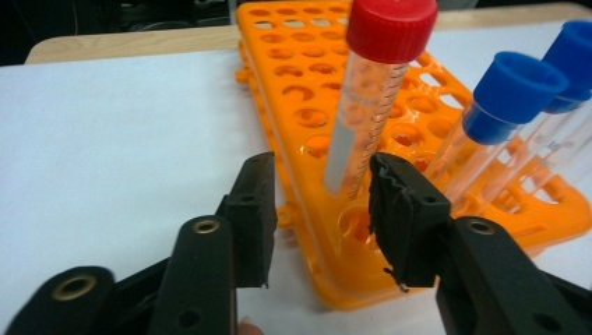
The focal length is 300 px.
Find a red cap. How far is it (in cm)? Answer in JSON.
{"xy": [391, 24], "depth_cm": 6.8}
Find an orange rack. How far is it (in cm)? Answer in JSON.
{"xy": [292, 46], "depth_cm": 20.8}
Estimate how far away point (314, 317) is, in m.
0.138
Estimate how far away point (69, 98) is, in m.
0.229
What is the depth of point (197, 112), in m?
0.229
